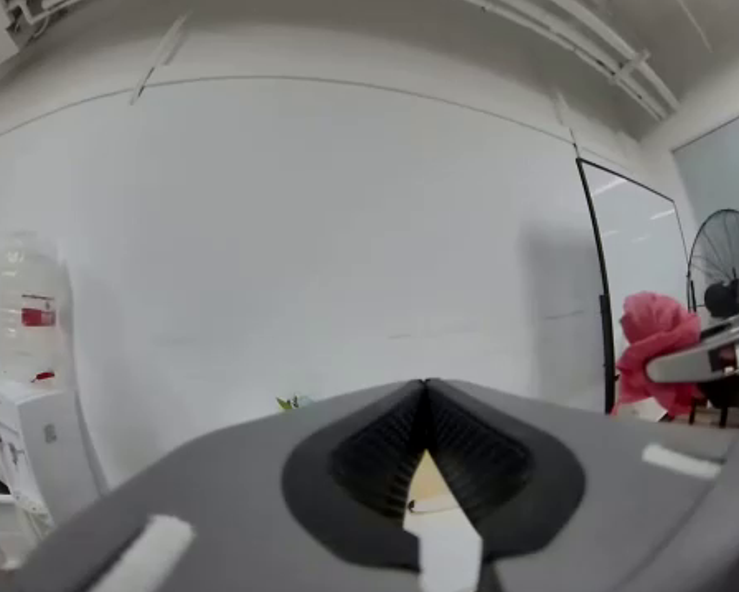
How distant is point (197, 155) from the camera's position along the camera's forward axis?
777 millimetres

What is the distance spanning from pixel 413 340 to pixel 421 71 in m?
1.293

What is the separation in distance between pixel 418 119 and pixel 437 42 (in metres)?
0.747

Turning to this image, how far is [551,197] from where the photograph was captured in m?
0.978

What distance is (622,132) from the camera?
1207 mm

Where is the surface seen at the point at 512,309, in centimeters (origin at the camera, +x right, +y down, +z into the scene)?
(56.4, 6.5, 89.3)

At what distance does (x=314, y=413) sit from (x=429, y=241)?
851 millimetres

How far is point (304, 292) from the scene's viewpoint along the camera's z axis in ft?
2.625

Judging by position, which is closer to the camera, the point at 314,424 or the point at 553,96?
the point at 314,424

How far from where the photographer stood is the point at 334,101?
86.2cm

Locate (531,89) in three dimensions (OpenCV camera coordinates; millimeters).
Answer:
(1016, -1335, 1061)

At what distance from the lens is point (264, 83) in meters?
0.828

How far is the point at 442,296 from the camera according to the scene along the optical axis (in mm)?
859

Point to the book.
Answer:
(423, 488)

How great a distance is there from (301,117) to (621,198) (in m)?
1.425

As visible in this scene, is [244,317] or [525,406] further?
[244,317]

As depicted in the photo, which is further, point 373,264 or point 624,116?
point 624,116

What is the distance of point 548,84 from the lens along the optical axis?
1.100 m
